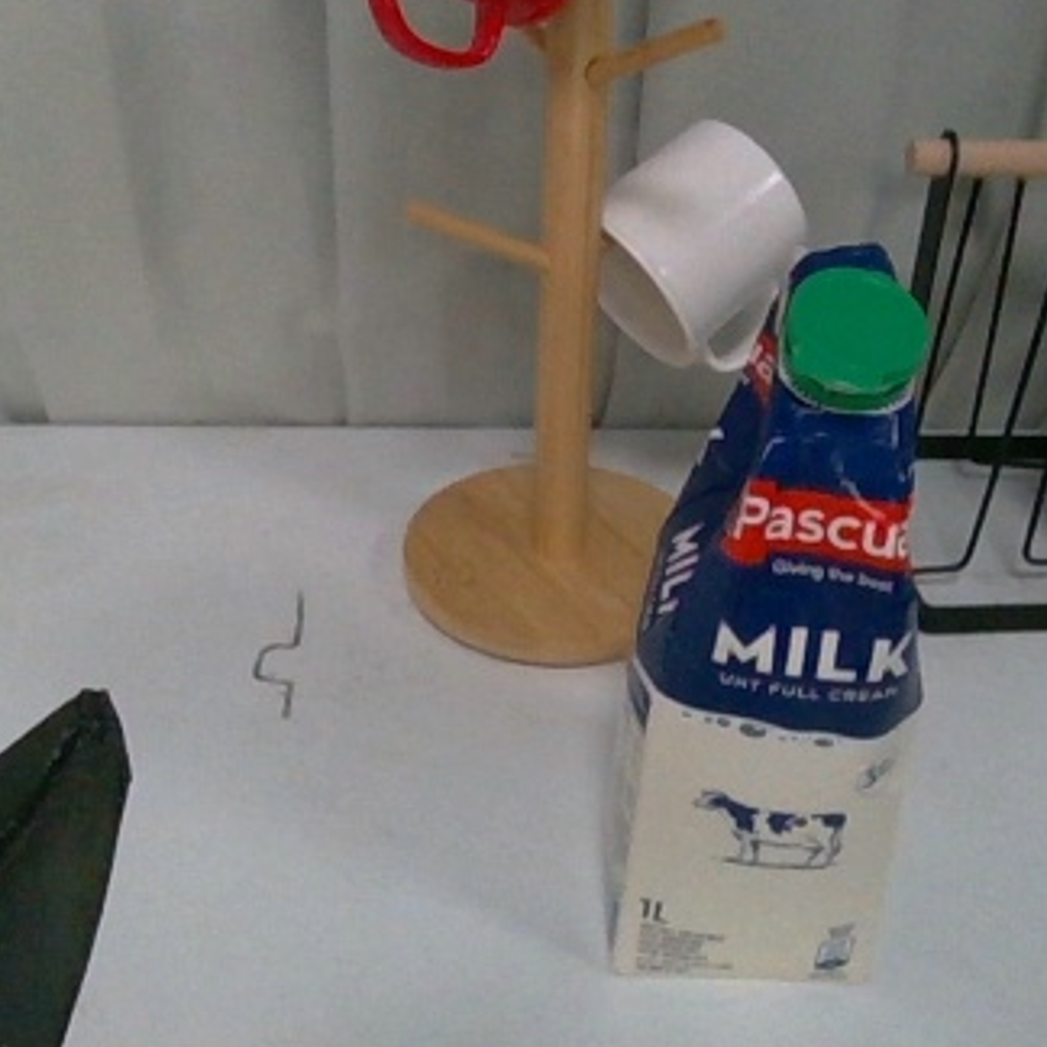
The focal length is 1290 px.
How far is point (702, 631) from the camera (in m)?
0.301
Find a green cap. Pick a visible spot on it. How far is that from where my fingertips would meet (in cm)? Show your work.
Where the fingertips would meet: at (622, 708), depth ≈ 10.2 cm
Green cap: at (851, 321), depth ≈ 27.4 cm
Forward = object depth − fingertip depth = 27.4 − 10.2 = 17.2 cm
Right of the fingertips ≈ 6.4 cm
Down from the fingertips ≈ -4.6 cm
Straight-line distance = √(forward² + right² + down²) = √(17.2² + 6.4² + (-4.6)²) = 18.9 cm
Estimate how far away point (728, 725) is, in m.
0.311
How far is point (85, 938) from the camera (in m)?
0.093
